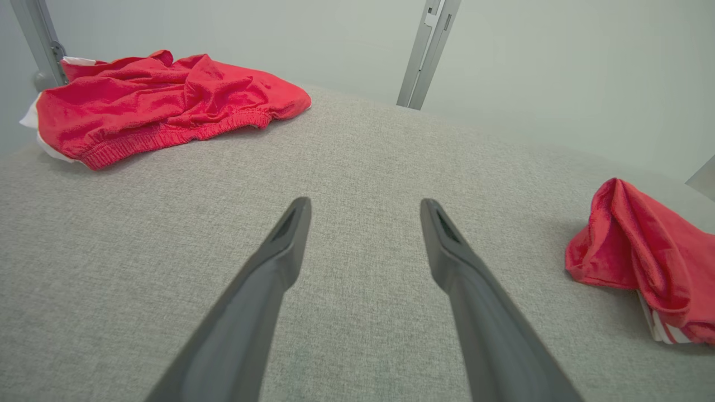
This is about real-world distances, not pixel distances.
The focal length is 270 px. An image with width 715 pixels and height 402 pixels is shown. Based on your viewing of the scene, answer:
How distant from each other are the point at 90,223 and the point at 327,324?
18.1cm

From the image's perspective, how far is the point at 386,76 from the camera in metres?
0.73

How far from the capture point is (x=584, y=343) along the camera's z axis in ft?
0.63

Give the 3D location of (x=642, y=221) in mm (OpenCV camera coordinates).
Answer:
(237, 24, 217)

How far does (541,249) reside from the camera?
24.7 centimetres

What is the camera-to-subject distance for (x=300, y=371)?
15.2cm

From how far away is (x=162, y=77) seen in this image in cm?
27.7

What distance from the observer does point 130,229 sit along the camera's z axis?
0.19 metres

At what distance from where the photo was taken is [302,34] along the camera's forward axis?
68.8 centimetres

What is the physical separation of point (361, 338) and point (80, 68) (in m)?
0.36

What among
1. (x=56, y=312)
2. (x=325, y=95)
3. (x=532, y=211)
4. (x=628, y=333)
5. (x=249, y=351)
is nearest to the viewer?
(x=249, y=351)

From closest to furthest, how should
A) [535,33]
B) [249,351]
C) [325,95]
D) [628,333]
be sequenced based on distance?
[249,351]
[628,333]
[325,95]
[535,33]

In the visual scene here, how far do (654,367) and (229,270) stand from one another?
0.32 meters

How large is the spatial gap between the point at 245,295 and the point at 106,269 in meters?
0.17

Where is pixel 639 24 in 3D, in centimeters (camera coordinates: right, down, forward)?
(67.2, -40.1, 60.5)

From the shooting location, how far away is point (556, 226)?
0.28 metres

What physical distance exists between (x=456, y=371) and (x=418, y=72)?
708mm

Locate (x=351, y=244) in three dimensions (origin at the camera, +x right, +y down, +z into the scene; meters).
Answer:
(-0.005, 0.041, 0.213)

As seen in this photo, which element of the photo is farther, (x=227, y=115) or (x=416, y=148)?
(x=416, y=148)

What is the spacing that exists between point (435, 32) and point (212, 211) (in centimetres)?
68.1

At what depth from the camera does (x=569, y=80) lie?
2.282ft

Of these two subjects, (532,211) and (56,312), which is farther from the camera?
(532,211)

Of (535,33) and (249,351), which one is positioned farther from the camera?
(535,33)
